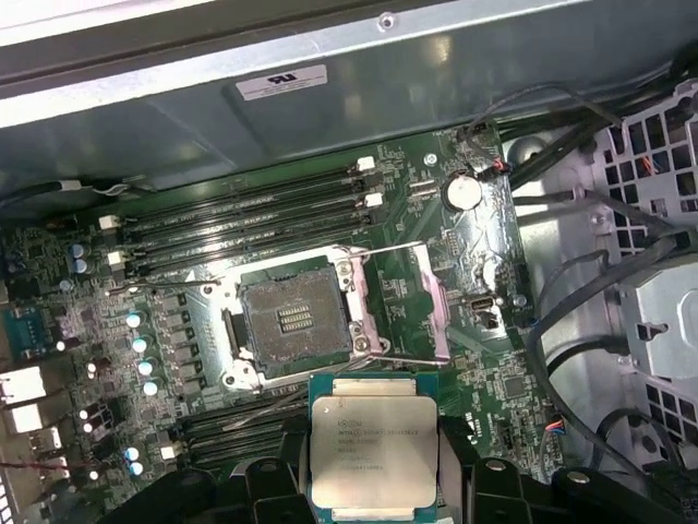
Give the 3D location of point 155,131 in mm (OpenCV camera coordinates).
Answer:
(-74, -52, 164)

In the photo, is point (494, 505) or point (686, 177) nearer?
point (494, 505)

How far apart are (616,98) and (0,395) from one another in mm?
384

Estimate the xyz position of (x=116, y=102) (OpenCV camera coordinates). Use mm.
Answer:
(-60, -43, 110)

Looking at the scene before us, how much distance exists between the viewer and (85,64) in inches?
4.23

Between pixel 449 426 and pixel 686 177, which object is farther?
pixel 686 177

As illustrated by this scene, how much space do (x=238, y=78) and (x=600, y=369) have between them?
0.283 metres

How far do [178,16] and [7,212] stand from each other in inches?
7.06

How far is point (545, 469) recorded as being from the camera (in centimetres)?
27.0

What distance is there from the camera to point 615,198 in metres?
0.264

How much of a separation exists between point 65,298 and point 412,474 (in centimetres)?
23.1

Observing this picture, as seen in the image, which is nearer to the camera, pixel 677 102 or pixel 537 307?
pixel 677 102

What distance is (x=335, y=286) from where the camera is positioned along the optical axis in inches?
10.11

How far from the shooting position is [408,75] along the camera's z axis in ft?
0.535

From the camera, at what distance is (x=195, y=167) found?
23.2cm

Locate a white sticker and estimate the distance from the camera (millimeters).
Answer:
(281,82), 146 millimeters

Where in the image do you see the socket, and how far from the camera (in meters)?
(296,321), 0.259 meters

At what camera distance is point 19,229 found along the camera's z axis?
25.7 centimetres

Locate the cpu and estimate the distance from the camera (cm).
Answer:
[373,452], 14.1 cm

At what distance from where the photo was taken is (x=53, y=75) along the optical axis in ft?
0.352
